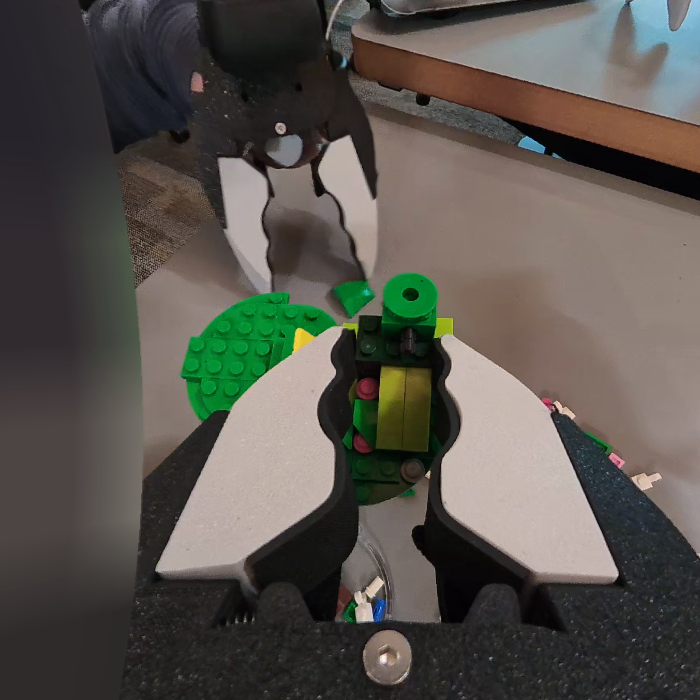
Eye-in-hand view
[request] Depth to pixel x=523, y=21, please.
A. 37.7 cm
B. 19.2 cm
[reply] A
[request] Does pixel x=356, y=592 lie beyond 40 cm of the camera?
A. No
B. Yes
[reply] A
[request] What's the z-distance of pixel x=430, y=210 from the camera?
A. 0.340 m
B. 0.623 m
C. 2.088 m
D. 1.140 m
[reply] A
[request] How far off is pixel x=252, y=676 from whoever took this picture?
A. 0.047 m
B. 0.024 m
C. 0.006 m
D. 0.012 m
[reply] A
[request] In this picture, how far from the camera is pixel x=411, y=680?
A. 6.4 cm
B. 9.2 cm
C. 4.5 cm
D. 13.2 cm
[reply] C
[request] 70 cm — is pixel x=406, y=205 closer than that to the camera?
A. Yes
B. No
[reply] A
